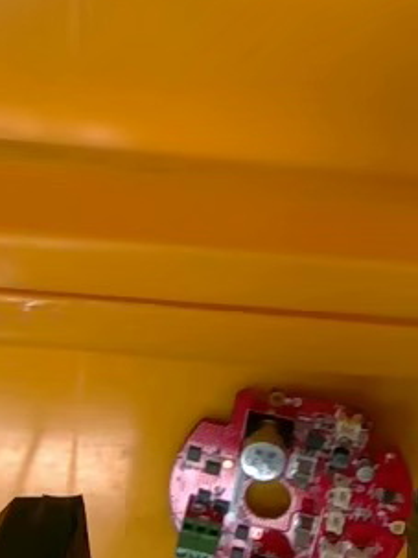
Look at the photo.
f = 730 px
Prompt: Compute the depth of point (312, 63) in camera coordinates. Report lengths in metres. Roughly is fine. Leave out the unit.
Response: 0.22

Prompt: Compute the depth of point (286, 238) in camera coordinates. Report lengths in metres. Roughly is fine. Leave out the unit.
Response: 0.19

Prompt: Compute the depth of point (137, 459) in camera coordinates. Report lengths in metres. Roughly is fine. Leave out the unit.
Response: 0.29

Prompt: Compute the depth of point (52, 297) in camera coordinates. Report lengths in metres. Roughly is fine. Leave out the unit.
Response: 0.19

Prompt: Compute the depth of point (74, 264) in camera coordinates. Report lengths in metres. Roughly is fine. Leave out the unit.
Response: 0.18

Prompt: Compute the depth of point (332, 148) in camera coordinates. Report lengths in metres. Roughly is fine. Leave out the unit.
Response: 0.23

